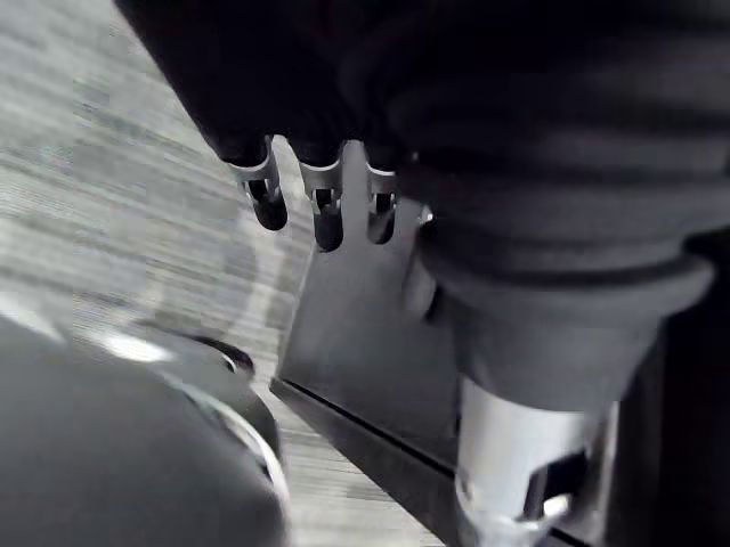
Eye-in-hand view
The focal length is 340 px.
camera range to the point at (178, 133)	0.56 metres.
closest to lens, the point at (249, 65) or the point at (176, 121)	The point at (249, 65).
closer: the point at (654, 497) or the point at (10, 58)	The point at (654, 497).
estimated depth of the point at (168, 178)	0.54 metres.
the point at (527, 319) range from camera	0.06 metres.
